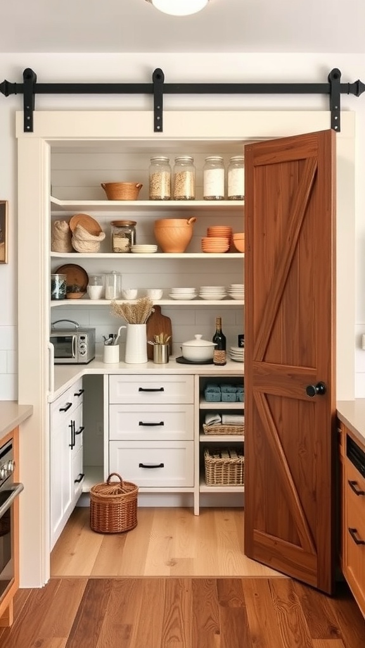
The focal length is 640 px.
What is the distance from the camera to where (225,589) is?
10.2 feet

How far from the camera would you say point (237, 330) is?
4.64 m

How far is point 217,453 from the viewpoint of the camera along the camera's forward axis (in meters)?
4.27

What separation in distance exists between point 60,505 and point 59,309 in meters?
1.58

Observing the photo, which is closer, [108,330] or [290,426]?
[290,426]

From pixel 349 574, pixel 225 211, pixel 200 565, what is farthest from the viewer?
pixel 225 211

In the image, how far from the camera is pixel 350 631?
8.93 ft

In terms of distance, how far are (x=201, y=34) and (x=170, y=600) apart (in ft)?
8.79

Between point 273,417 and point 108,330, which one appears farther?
point 108,330

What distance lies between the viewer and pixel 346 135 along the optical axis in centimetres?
318

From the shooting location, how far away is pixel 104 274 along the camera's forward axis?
4.57 m

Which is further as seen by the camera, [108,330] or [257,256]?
[108,330]

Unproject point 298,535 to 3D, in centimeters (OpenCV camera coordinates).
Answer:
(58, 105, 318)

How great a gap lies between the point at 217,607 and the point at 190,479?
1248mm

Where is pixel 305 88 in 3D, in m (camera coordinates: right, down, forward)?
(0.62, -1.18, 3.19)

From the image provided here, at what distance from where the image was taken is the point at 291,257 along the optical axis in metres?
3.14

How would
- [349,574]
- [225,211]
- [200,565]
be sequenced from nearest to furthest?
[349,574] → [200,565] → [225,211]

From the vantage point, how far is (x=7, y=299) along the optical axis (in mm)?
3209

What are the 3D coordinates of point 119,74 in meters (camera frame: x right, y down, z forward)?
(-0.32, -1.26, 3.23)

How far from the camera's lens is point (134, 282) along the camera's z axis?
462cm

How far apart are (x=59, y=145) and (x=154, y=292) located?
4.33 feet

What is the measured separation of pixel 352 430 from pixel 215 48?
6.45 ft

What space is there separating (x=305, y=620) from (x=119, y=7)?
2.78m
